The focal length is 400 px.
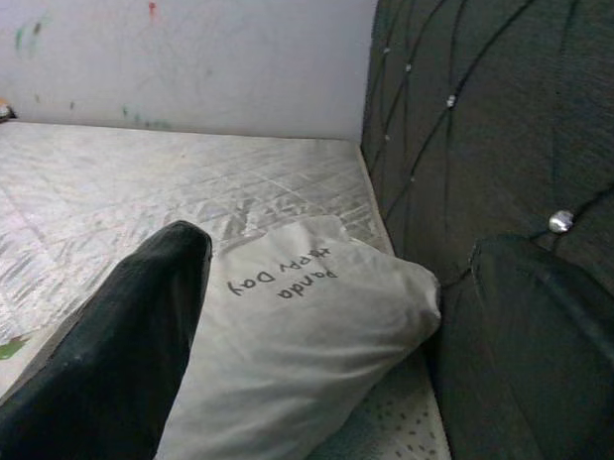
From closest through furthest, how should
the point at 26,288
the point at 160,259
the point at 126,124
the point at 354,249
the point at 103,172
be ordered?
1. the point at 160,259
2. the point at 354,249
3. the point at 26,288
4. the point at 103,172
5. the point at 126,124

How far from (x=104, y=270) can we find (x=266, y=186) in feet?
1.54

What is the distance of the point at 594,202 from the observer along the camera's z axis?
0.28 m

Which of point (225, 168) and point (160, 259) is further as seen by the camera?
point (225, 168)

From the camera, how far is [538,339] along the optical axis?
0.250ft

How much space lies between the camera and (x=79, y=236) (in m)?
0.85

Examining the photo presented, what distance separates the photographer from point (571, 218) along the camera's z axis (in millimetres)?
302

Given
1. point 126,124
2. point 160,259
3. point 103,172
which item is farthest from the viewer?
point 126,124

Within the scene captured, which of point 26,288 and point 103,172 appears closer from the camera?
point 26,288

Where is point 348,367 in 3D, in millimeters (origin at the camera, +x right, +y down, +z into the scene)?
(47, 155, 455)

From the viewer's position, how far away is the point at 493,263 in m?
0.09

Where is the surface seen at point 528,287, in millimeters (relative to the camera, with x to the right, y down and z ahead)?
(43, 11, 78)

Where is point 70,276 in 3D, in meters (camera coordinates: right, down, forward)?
(-0.438, 0.085, 0.748)

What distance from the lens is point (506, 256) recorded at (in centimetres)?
8.7

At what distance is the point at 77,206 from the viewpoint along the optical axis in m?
0.96

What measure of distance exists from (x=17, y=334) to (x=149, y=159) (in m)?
0.69

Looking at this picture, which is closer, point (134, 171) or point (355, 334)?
point (355, 334)

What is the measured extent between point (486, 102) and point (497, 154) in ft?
0.24

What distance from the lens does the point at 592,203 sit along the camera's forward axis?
28.2cm

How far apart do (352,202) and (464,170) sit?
0.54 m

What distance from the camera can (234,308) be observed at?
459 mm

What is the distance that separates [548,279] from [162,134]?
1.47 meters

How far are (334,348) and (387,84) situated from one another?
0.74 metres
